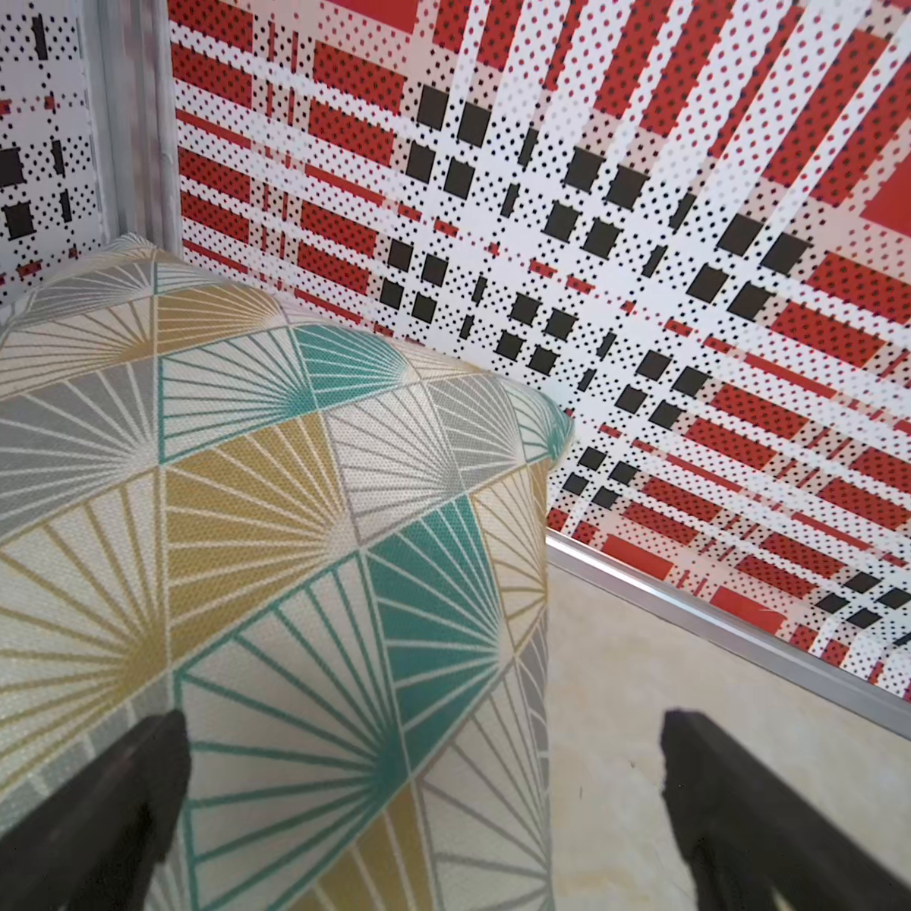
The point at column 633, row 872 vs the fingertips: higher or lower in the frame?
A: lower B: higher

A

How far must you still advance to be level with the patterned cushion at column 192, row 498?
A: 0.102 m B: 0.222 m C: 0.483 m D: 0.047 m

A

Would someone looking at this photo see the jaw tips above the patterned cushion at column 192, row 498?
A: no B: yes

A

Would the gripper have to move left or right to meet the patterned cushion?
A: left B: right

A

